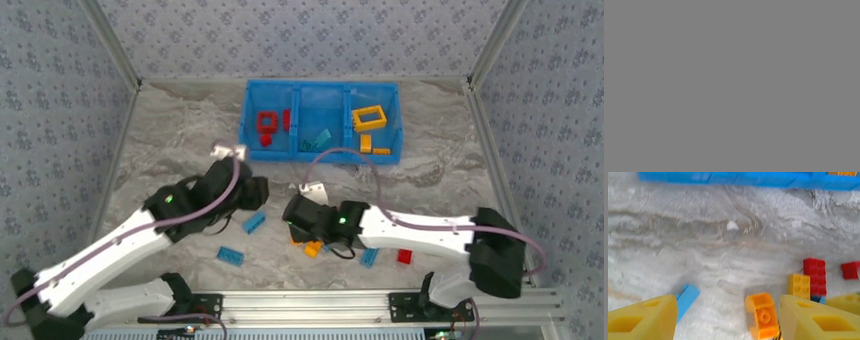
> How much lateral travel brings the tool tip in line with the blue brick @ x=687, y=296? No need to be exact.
0.05 m left
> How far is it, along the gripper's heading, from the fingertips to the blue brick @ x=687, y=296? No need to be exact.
0.13 m
